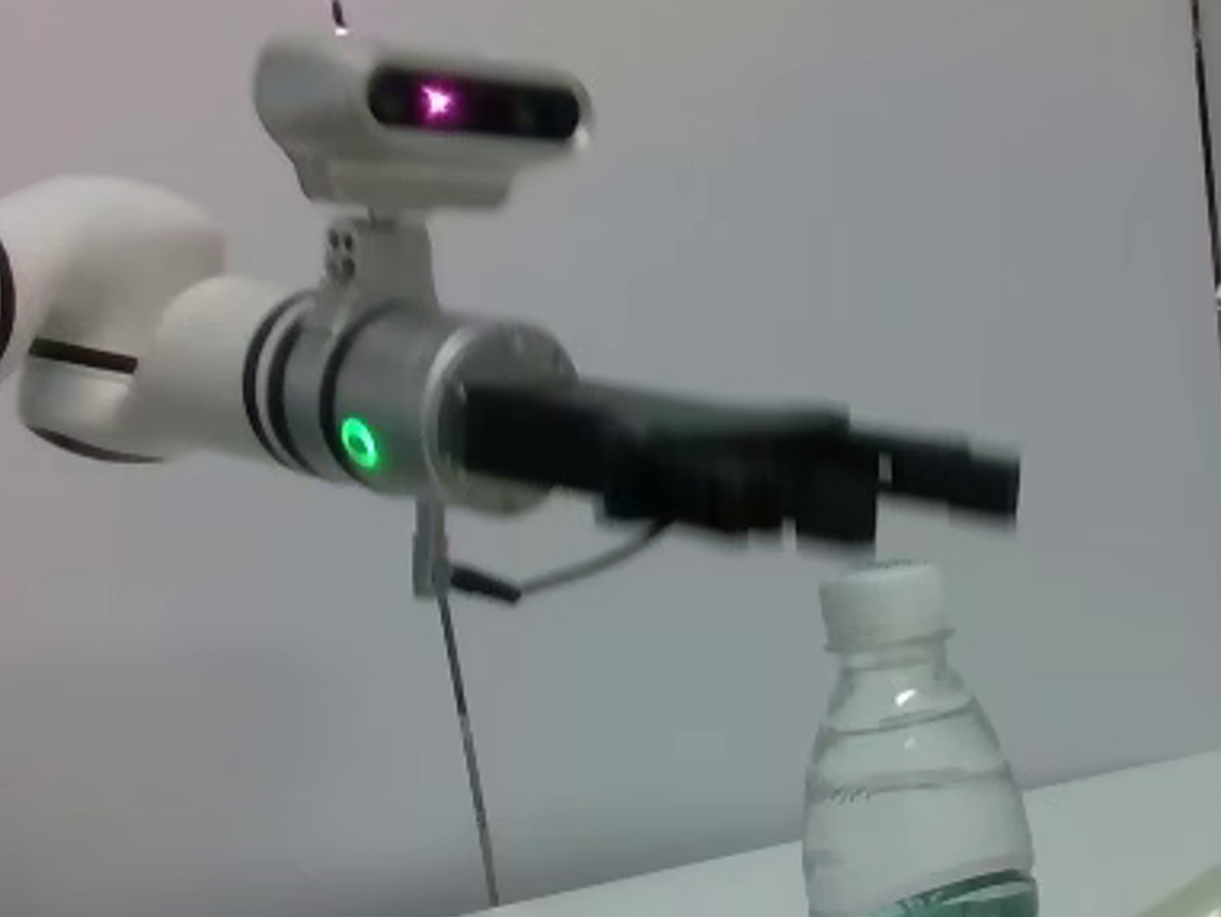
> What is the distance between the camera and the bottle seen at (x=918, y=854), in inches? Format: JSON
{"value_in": 19}
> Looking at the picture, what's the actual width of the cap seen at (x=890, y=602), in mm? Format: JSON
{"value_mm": 20}
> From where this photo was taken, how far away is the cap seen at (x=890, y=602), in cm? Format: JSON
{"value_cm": 48}
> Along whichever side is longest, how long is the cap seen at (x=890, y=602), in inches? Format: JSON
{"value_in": 1}
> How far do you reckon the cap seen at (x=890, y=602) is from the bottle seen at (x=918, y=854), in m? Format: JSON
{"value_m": 0.06}
